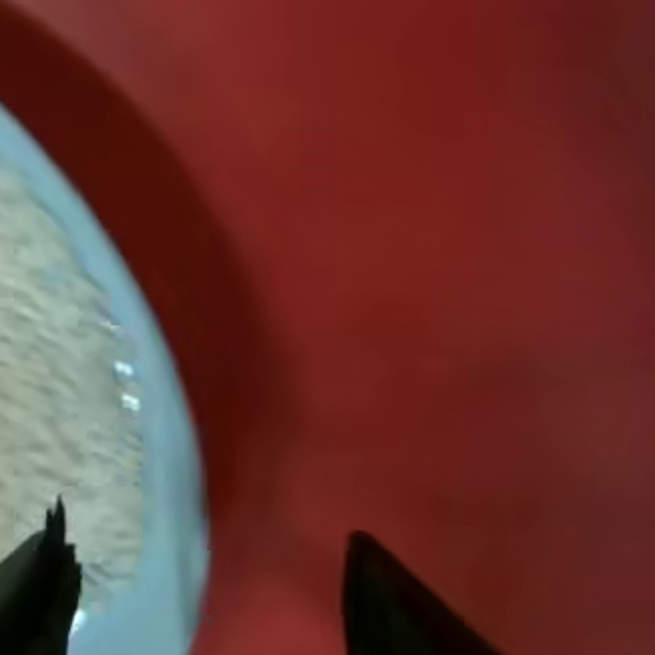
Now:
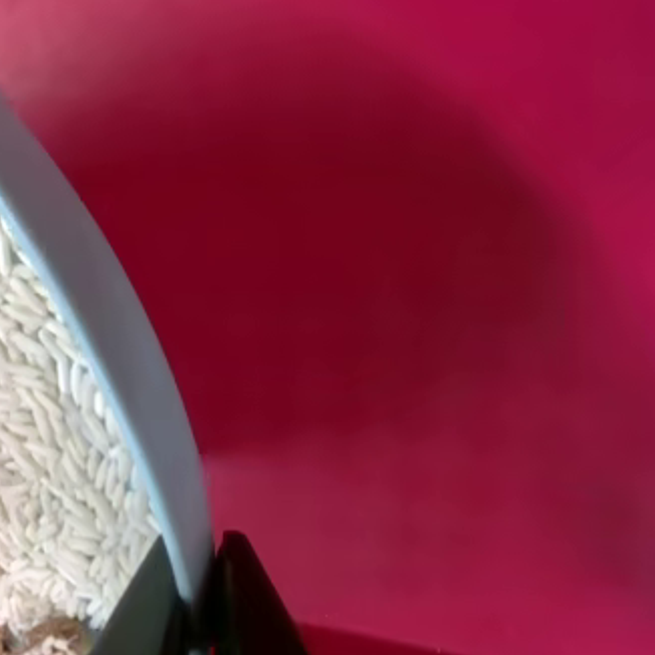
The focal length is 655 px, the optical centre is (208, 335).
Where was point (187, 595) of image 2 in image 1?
on the gripper
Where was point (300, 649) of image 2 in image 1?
on the gripper
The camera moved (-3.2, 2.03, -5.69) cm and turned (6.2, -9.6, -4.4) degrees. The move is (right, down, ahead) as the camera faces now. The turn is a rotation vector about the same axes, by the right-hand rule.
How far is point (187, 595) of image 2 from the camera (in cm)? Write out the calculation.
In image 1: it moves with the camera, so can't triangulate
Depth by eye: about 7.6 cm
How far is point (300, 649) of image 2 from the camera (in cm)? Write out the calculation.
In image 1: it moves with the camera, so can't triangulate
Depth by eye: about 6.2 cm
